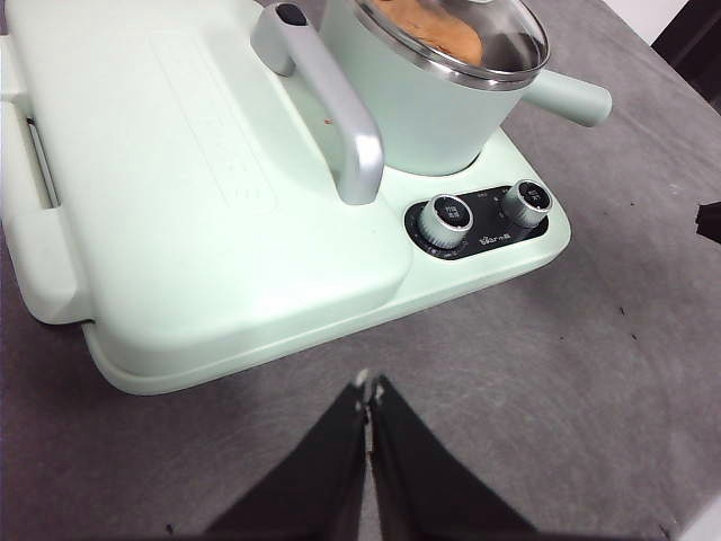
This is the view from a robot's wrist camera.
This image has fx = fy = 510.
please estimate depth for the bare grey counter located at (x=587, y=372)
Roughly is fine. Estimated at 0.40 m.
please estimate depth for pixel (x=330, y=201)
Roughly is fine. Estimated at 0.29 m.
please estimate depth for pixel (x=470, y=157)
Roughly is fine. Estimated at 0.39 m.
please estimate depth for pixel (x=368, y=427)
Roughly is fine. Estimated at 0.11 m.
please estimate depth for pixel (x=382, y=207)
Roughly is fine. Estimated at 0.30 m.
